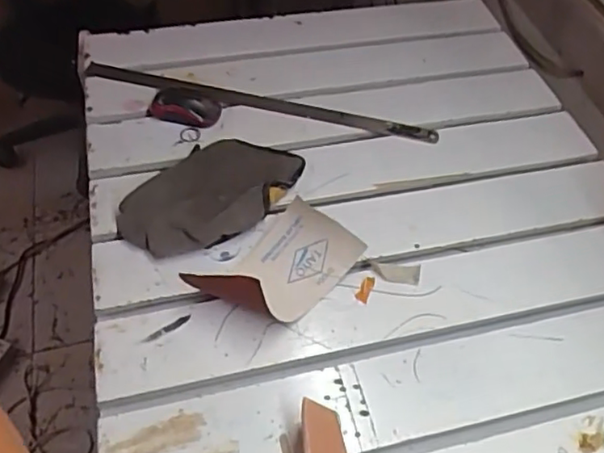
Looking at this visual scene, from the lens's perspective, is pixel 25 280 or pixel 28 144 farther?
pixel 28 144

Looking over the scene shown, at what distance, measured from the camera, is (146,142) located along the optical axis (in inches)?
31.83

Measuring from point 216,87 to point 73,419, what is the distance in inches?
35.00

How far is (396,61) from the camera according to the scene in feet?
3.093

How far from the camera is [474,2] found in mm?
1058

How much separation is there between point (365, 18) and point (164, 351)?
0.654 meters

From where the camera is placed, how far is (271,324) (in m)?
0.658

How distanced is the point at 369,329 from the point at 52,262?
1.179 m

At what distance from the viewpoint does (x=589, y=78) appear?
108.1 centimetres

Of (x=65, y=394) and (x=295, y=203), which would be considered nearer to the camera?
(x=295, y=203)

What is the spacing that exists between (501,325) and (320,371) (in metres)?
0.212

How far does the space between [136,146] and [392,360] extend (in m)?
0.429

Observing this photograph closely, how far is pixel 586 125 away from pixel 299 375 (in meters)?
0.662

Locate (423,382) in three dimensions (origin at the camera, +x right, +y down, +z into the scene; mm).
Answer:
(125, 159, 635)

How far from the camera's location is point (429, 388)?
63.3cm

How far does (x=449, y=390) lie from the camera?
63.2 centimetres

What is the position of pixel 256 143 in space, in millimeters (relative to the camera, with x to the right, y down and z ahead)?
(-63, -115, 826)

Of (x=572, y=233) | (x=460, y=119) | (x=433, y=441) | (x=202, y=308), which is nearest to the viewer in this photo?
(x=433, y=441)

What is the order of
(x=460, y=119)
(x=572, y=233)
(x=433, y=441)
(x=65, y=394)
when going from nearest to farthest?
(x=433, y=441) < (x=572, y=233) < (x=460, y=119) < (x=65, y=394)

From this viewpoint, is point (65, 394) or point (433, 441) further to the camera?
point (65, 394)

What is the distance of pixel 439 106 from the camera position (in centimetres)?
87.8

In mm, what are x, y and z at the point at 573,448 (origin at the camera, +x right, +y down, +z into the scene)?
(264, 214, 602)

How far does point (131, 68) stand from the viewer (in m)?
0.907
